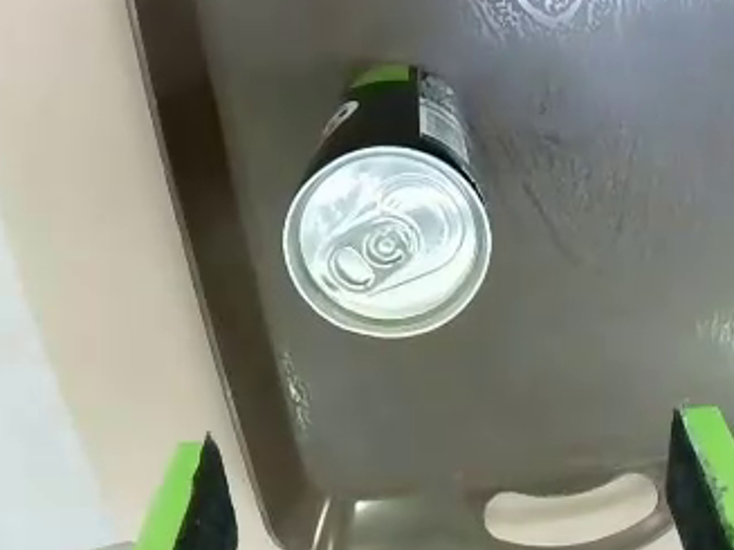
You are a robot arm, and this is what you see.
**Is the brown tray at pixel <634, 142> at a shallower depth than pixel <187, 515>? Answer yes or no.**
No

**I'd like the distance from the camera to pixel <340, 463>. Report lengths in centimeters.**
38.4 centimeters

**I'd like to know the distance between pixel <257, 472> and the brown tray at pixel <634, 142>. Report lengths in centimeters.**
21.6 centimeters

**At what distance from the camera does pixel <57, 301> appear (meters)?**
0.354 meters

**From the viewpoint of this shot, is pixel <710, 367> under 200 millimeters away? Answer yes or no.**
No

